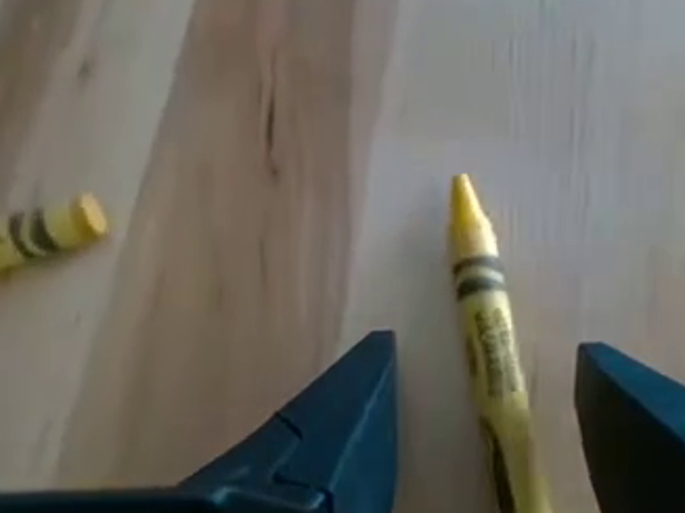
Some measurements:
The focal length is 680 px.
how far is it the point at (369,168) to the point at (413,103)
Measure in centimetres. Number only. 1.6
From the camera's point of view, is the point at (369,168) more than 10 cm away? Yes or no? Yes
Which is nearer to us in this shot, the point at (413,103) or the point at (390,421)? point at (390,421)
how far away is the point at (306,484) from the point at (390,421)
Measure in centimetres. Number only. 3.1
How far into the scene is the point at (95,375), counting from the camera (centimetres)? Number only. 12.6
Length of the straight line joining the point at (95,375) and the point at (61,260) (centimetres)? Number only. 2.4
